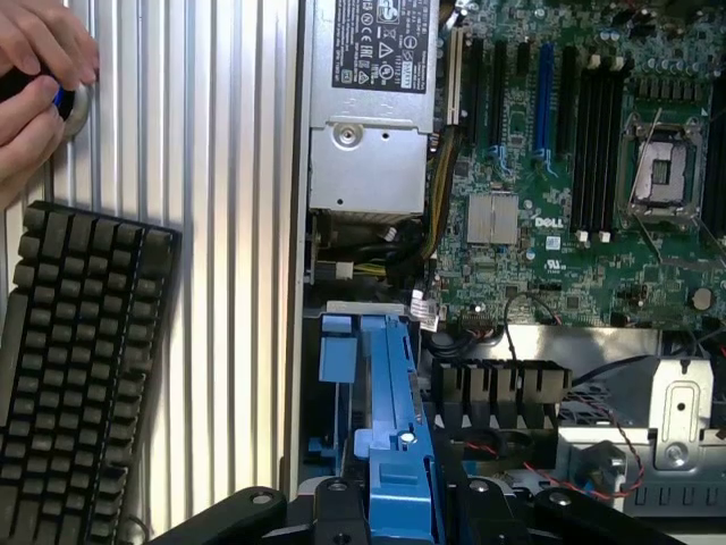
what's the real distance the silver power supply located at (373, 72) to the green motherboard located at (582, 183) approx. 24.2cm
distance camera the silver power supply approx. 23.3cm
